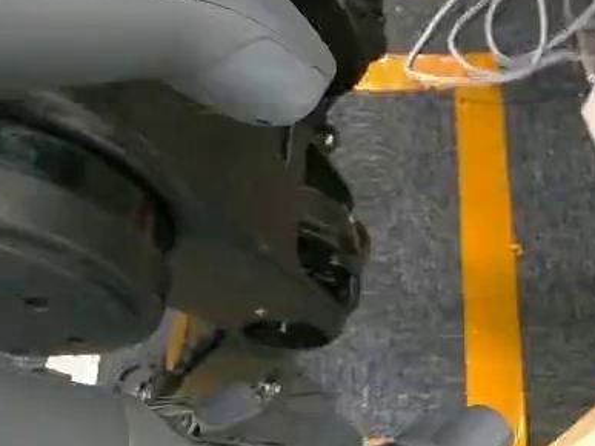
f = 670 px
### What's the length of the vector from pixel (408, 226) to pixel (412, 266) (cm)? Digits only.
5.2

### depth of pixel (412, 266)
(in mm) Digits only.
751

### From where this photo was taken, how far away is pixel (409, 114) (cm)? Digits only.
85.8

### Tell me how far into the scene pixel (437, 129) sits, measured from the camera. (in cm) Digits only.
84.4

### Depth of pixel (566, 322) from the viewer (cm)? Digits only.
71.3

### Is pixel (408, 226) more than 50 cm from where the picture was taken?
Yes.

